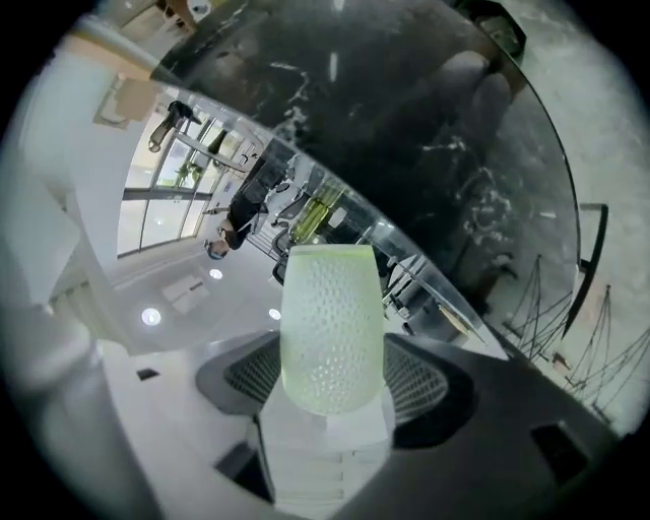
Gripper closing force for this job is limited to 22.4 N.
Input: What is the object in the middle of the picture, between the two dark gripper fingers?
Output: A pale green textured cup
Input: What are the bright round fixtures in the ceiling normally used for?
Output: They are normally used to light up the room.
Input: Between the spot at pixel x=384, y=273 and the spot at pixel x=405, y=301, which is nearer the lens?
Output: Pretty sure it's the spot at pixel x=384, y=273.
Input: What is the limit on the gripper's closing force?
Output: 22.4 N
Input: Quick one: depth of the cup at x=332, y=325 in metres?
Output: Estimated at 0.09 meters.
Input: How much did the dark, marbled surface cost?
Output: The photo doesn't show a price, so I can't tell what it cost.
